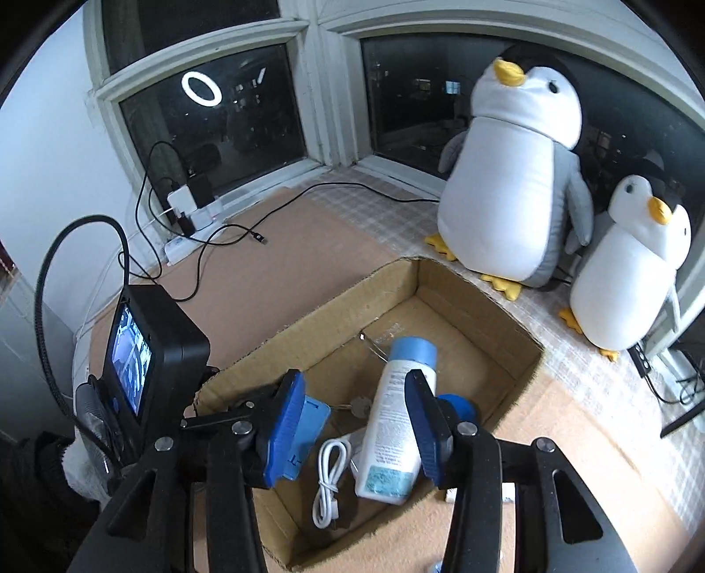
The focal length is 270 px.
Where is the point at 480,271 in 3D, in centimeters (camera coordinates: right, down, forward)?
(16.0, -4.5, 31.8)

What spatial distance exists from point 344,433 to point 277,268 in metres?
0.247

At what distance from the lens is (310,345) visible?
0.255 m

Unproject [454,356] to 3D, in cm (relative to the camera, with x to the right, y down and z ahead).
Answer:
(10.1, 4.9, 25.6)

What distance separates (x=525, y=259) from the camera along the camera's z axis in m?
0.261

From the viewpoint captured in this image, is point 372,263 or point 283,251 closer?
point 372,263

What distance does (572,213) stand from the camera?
0.692 ft

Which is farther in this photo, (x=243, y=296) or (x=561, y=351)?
(x=243, y=296)

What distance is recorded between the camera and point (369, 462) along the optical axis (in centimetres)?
16.5

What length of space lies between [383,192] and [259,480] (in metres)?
0.503

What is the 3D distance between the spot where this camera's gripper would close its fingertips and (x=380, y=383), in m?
0.092

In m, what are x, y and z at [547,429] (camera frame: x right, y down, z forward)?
(0.188, 0.118, 0.197)

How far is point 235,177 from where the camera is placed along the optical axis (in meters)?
0.504

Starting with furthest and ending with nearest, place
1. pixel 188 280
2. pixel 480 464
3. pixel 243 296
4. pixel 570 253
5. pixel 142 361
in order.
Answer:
1. pixel 188 280
2. pixel 243 296
3. pixel 570 253
4. pixel 142 361
5. pixel 480 464

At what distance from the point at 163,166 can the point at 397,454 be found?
54.4cm

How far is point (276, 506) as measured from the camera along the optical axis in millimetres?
177

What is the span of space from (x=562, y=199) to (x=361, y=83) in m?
0.456

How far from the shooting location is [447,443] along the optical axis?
7.0 cm

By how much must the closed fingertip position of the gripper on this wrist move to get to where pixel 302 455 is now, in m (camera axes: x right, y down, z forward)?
(-0.045, 0.089, 0.078)

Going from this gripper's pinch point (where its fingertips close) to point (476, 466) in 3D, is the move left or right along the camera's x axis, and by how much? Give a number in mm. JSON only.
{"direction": "right", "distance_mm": 32}

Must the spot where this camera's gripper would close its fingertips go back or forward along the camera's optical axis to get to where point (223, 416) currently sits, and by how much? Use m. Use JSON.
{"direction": "forward", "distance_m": 0.046}

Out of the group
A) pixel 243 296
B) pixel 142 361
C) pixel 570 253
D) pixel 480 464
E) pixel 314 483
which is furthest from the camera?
pixel 243 296

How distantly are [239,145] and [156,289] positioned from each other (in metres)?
0.472

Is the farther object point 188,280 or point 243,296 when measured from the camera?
point 188,280

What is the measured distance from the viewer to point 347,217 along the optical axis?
0.436 meters

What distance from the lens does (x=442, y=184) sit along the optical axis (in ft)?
1.463

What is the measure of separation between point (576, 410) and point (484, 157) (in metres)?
0.285
